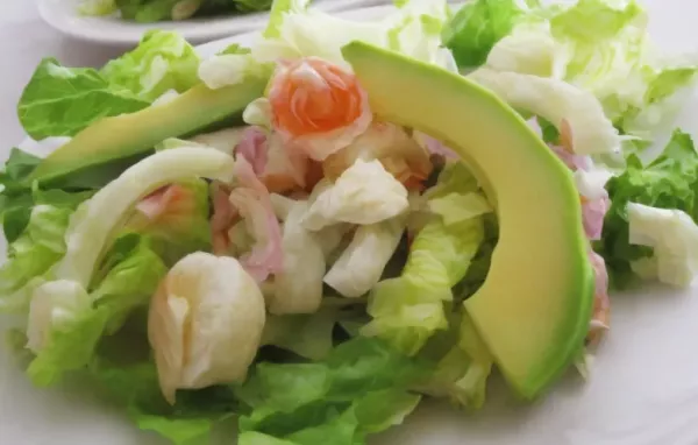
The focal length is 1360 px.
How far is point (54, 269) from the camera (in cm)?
35.5
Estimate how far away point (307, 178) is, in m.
0.368
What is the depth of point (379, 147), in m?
0.360
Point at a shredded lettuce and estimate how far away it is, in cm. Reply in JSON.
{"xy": [427, 270], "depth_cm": 33.7}
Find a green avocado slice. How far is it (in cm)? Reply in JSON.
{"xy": [527, 213], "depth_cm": 32.9}
